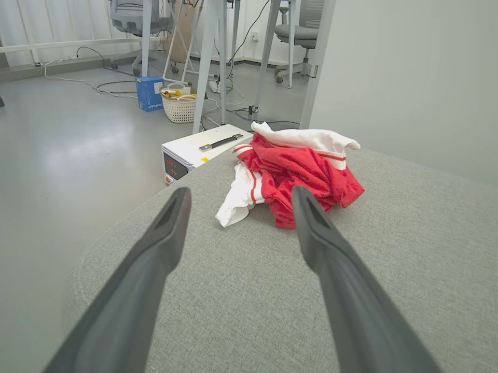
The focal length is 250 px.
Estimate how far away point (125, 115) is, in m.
1.616
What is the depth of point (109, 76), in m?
2.453
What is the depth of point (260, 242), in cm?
27.8
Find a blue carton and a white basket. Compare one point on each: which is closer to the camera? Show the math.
Blue carton: at (149, 94), depth ≈ 158.7 cm
White basket: at (179, 108), depth ≈ 143.4 cm
Depths: 143.4 < 158.7
Answer: white basket
